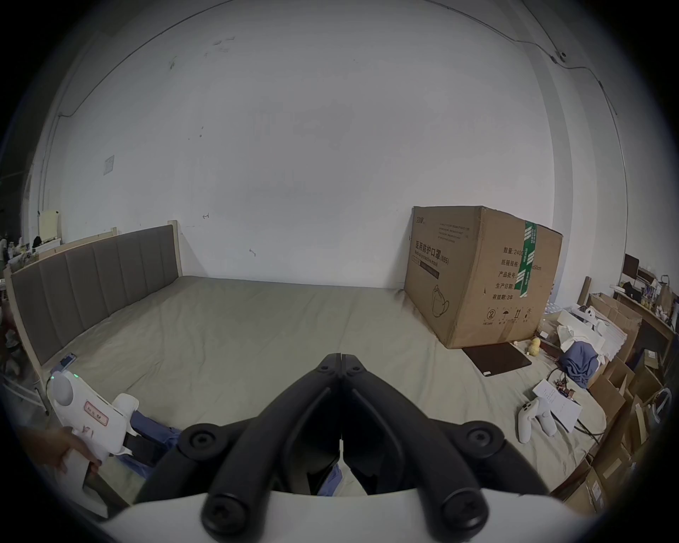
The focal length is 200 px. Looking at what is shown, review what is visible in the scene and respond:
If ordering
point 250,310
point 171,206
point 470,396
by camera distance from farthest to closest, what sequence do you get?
point 171,206, point 250,310, point 470,396

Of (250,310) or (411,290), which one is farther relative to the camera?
(411,290)

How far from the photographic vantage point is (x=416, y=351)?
1.993 feet

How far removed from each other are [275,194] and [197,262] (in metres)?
0.71

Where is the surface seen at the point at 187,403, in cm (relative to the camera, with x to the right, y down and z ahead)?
(-35.4, 30.8, 31.6)

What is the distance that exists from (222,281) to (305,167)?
32.46 inches

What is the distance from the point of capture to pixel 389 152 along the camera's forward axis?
38.49 inches

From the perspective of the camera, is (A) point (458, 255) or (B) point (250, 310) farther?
(B) point (250, 310)

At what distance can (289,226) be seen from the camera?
3.598ft

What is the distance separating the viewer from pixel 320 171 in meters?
1.01

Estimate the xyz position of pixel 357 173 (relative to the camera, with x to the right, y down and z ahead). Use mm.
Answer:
(101, -538, 1017)

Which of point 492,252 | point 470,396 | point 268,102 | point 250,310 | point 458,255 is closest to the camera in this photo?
point 470,396

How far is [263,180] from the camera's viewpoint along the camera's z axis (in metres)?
1.02

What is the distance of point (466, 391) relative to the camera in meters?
0.42

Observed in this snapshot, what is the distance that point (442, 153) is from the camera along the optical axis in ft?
3.17

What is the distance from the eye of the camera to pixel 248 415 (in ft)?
1.10

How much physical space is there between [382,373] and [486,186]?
129.4cm

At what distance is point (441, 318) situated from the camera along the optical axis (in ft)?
2.30

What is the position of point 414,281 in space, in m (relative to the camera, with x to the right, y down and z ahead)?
(0.401, 0.051, 1.024)

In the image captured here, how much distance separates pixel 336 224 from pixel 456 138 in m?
0.94

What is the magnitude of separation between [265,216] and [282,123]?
0.56 m

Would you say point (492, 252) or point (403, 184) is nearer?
point (492, 252)

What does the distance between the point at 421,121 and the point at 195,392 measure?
5.095 ft
